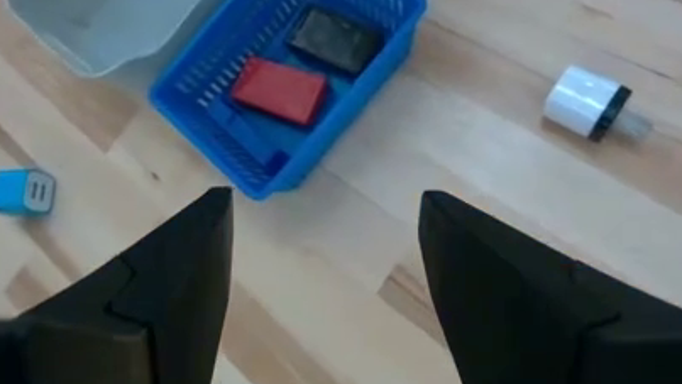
- When passing the red block at pixel (278, 88) over to the small blue block at pixel (17, 188), does the object travel rightward in the photo?
- No
- If a plate must go to the left of both the small blue block at pixel (17, 188) and the red block at pixel (278, 88) in the image, which one must it go beside, the red block at pixel (278, 88) or the small blue block at pixel (17, 188)?
- The small blue block
- With y measured upward from the image's bottom edge, is the y of the small blue block at pixel (17, 188) greater than the y of the red block at pixel (278, 88)?
- No
